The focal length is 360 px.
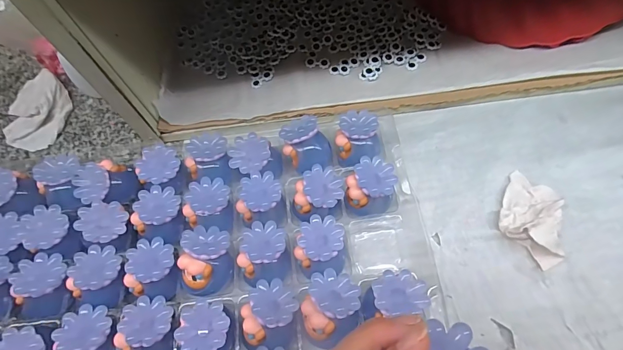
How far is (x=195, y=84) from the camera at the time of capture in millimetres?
398

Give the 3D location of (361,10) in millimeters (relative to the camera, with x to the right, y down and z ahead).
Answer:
(60, -197, 430)

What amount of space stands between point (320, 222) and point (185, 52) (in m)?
0.280

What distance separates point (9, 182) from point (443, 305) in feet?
1.307

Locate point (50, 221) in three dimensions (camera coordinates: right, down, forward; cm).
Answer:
(-22.5, 4.0, 30.9)

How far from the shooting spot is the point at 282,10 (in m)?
0.435

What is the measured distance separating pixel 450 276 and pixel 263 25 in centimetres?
34.7

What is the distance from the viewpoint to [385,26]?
16.04 inches

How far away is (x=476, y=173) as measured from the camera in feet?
1.081

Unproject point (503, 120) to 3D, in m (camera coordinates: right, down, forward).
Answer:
(0.187, -0.053, 0.348)

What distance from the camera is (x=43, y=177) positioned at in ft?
1.057

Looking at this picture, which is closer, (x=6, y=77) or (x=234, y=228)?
(x=234, y=228)

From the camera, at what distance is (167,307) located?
27.1 cm

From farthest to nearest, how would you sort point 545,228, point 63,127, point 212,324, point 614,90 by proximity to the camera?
point 63,127 → point 614,90 → point 545,228 → point 212,324

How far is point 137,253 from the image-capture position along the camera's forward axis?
28.3cm

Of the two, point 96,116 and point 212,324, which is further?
point 96,116

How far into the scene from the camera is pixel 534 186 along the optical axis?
315 mm

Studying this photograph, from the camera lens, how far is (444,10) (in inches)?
15.88

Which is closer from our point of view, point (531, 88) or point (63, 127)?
point (531, 88)

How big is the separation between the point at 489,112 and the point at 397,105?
91mm

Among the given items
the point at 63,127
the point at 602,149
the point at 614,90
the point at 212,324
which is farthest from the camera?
the point at 63,127

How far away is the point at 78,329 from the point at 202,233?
0.366 feet

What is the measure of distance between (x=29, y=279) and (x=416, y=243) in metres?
0.316
